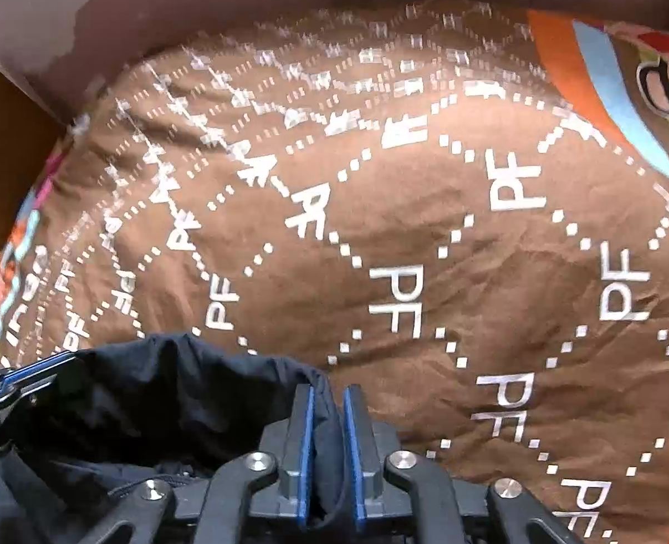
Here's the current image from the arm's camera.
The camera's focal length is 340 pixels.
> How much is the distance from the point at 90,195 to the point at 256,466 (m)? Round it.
Approx. 0.47 m.
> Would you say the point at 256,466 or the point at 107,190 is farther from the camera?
The point at 107,190.
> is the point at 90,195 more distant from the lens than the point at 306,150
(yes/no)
Yes.
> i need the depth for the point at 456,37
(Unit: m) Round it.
Approx. 0.33 m.
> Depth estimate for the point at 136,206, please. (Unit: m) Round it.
Approx. 0.27 m.
